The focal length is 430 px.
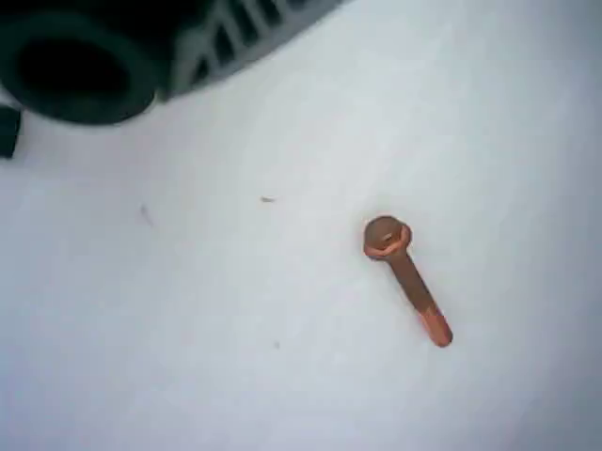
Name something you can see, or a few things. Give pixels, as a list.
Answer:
- black sleeve [72, 65]

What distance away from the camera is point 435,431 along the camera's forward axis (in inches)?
10.58
